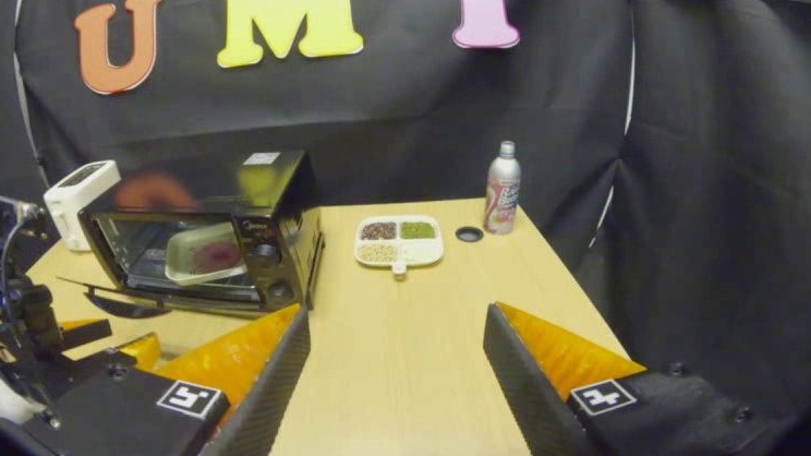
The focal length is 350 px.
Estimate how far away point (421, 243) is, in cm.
60.3
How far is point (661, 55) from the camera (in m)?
0.579
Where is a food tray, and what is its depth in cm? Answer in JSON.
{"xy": [419, 252], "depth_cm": 57.9}
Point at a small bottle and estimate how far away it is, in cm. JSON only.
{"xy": [501, 183], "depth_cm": 59.8}
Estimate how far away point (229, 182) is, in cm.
46.6
